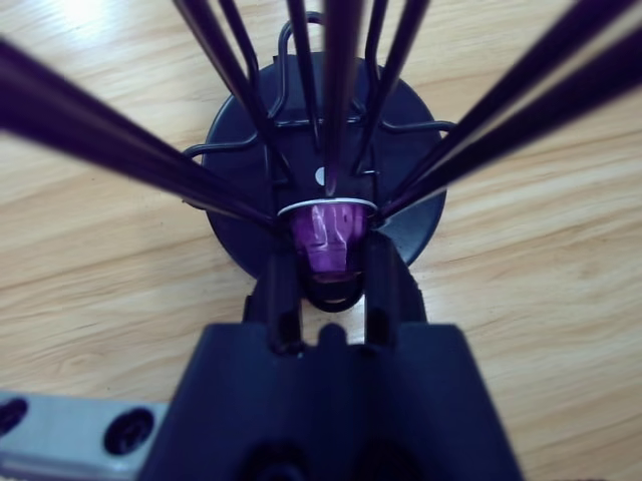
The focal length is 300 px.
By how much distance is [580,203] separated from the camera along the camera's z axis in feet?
0.48

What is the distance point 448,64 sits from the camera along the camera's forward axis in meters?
0.14

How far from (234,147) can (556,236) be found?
0.520 ft

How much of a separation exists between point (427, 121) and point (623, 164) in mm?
105

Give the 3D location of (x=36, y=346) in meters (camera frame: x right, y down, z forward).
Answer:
(-0.143, 0.045, 0.141)

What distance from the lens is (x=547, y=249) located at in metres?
0.14

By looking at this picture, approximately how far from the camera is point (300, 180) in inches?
5.26

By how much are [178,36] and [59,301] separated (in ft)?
0.46

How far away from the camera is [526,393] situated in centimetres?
14.6

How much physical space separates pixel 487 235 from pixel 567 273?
0.04 m

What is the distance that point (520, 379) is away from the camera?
5.74 inches

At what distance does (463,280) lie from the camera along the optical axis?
145mm

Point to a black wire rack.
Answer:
(401, 150)

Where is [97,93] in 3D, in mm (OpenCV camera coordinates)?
(-110, -77, 139)

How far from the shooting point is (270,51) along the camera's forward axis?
14.1 cm

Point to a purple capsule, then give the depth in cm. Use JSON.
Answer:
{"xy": [330, 235], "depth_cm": 9.7}
